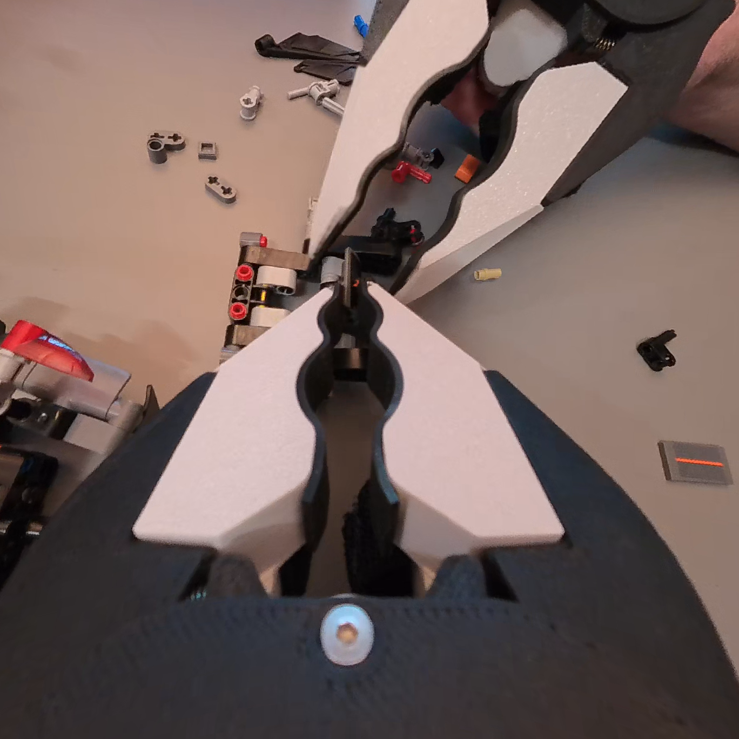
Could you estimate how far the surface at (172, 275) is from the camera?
About 16.9 cm.
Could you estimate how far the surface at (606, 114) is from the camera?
About 13.2 cm.
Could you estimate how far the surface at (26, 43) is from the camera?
About 18.1 cm.
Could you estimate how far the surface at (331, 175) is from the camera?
About 14.3 cm.
